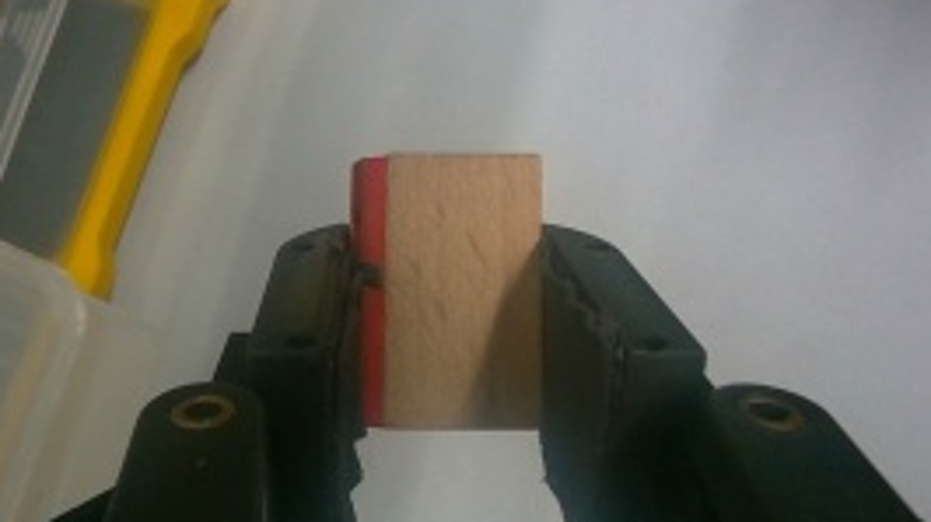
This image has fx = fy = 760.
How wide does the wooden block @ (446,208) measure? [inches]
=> Probably around 0.7 inches.
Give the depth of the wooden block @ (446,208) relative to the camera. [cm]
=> 8.6 centimeters, roughly.
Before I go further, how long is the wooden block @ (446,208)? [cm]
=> Probably 3.1 centimeters.
